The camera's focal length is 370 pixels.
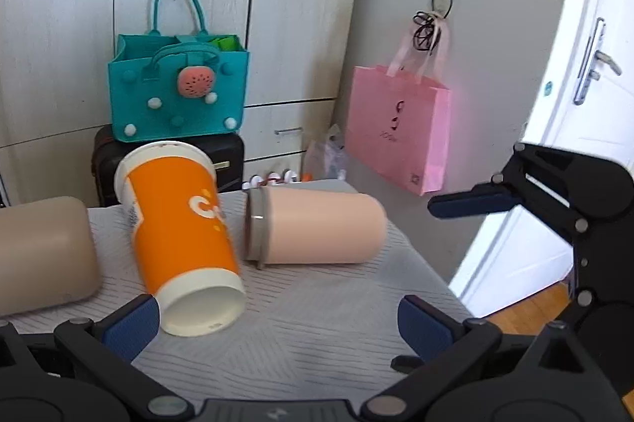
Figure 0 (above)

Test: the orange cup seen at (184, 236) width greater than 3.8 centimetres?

Yes.

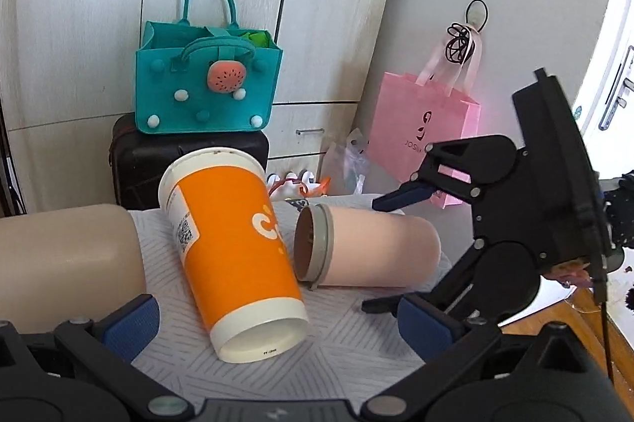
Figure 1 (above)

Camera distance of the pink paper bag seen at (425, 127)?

~83.2 centimetres.

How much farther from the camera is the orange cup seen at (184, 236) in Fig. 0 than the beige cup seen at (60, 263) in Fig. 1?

4.9 centimetres.

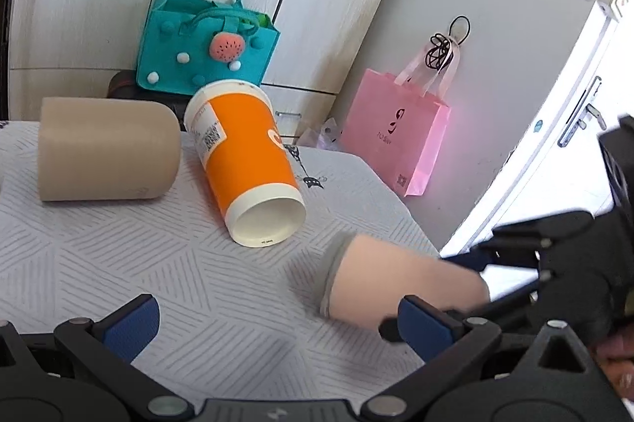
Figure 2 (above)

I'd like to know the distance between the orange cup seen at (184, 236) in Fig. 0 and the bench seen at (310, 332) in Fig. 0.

~11.2 centimetres.

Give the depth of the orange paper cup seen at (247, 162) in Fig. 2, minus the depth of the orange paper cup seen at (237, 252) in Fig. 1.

5.5 centimetres.

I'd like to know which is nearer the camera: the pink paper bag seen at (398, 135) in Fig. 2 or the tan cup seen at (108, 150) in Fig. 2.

The tan cup.

